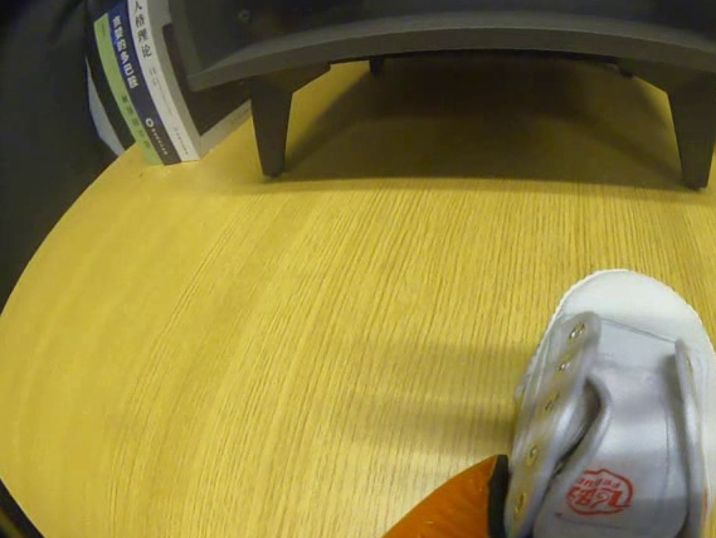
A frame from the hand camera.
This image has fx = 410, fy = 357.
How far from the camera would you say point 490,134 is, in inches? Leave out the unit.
12.1

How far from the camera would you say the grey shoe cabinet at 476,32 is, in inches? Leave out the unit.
7.3

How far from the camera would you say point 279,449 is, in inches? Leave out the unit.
7.5

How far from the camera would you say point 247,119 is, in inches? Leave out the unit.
18.8

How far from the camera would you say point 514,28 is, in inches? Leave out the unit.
6.9

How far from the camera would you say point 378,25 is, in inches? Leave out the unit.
8.7

